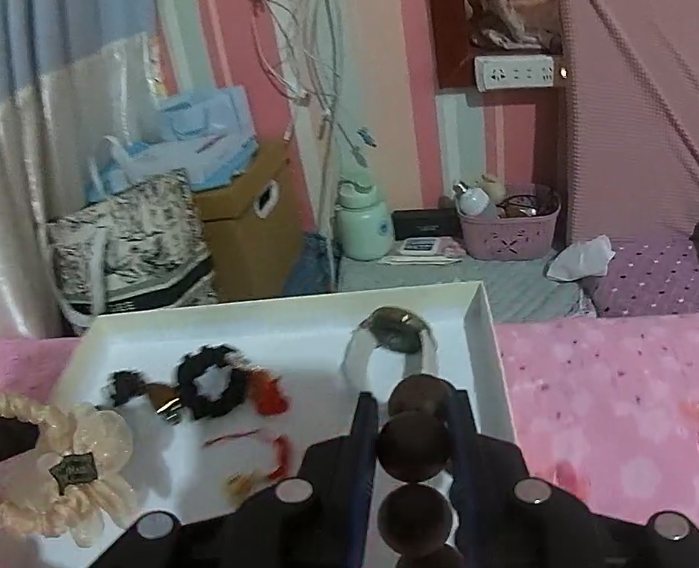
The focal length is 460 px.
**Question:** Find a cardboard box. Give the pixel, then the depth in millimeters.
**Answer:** column 249, row 220, 776mm

